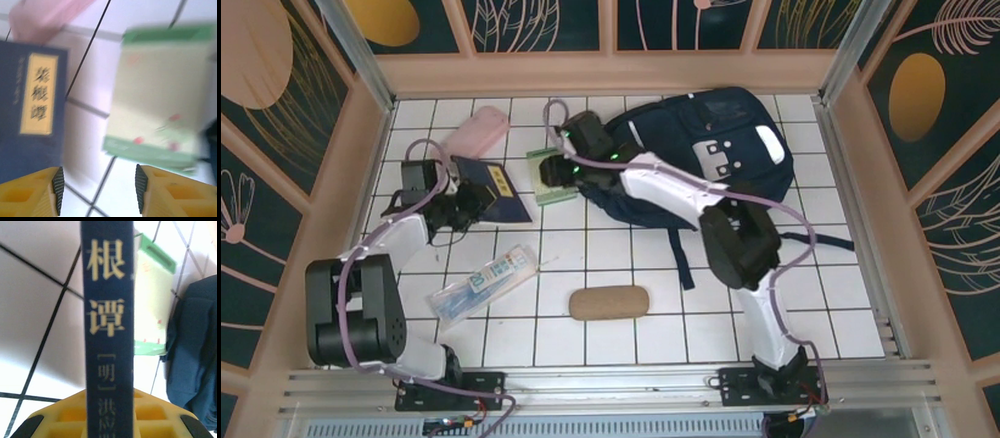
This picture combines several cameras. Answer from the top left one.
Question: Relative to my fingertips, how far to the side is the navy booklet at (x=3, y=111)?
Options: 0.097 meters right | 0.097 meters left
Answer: 0.097 meters left

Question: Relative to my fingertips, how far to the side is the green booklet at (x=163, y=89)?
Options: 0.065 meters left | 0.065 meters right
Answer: 0.065 meters right

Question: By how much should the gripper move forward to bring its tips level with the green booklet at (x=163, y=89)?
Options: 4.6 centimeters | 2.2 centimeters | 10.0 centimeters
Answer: 10.0 centimeters

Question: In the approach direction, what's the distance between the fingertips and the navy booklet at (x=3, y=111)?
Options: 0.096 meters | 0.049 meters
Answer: 0.096 meters

